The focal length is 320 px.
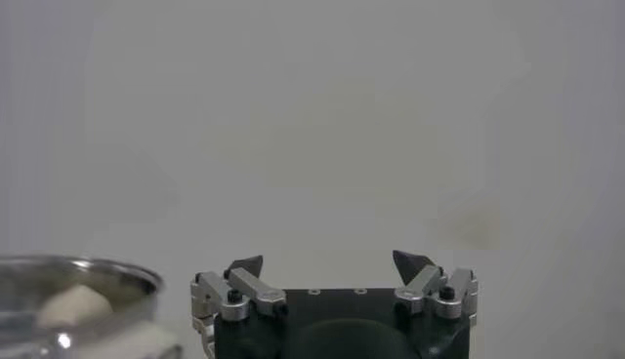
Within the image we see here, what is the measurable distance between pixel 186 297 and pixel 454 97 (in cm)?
63.2

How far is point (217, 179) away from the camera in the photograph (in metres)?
0.64

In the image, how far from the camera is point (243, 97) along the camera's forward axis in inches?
25.52

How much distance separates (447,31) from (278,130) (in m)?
0.37

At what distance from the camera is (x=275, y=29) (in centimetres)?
65.1

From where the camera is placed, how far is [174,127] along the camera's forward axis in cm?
67.3

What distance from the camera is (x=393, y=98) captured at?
0.60 meters

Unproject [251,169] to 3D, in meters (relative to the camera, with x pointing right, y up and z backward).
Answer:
(-0.124, 0.032, -0.628)

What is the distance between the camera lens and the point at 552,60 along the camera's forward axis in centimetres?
56.4

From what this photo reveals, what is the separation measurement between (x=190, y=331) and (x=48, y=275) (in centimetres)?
26.0

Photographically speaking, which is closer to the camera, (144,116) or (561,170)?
(561,170)

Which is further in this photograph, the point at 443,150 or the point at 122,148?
the point at 122,148

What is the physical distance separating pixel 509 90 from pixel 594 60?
146mm

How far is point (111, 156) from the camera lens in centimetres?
69.5

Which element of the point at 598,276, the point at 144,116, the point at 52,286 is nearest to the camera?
the point at 52,286

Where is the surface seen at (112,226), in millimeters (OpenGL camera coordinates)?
(-429, -88, -678)

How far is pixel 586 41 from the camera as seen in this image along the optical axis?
0.56 metres

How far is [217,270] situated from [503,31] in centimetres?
69.3

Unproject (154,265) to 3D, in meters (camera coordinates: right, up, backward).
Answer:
(-0.323, -0.162, -0.645)

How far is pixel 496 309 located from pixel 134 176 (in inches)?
29.22

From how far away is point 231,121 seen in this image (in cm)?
64.8

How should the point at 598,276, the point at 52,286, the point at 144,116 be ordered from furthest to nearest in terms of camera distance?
the point at 144,116 > the point at 598,276 > the point at 52,286

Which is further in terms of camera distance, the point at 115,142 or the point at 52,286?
the point at 115,142
